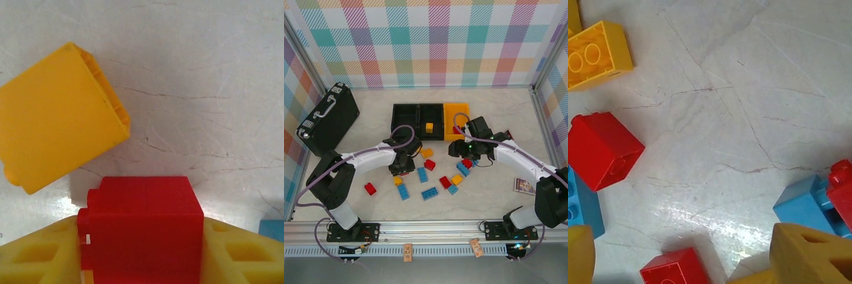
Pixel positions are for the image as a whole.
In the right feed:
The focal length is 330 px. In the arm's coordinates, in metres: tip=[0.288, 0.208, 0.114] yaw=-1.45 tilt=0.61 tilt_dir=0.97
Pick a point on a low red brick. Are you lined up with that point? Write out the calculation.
Low red brick: pixel (679, 281)
Going straight down, the gripper lands at: (766, 168)
Error right in the picture ≈ -0.048 m
Error up in the picture ≈ -0.069 m
Picture right, in the arm's axes = (cos(yaw), sin(yaw)) = (cos(-1.45), sin(-1.45)) = (0.121, -0.993)
Picture up, in the arm's axes = (-sin(yaw), cos(yaw)) = (0.993, 0.121)
Move = error right * picture right + error up * picture up = -0.048 * (0.121, -0.993) + (-0.069) * (0.993, 0.121) = (-0.074, 0.039) m
New position = tip + move = (0.288, 0.208) + (-0.074, 0.039) = (0.214, 0.247) m
Distance to move = sqrt((-0.074)^2 + 0.039^2) = 0.084 m
Lined up (within 0.02 m)? 0.084 >= 0.02, so no
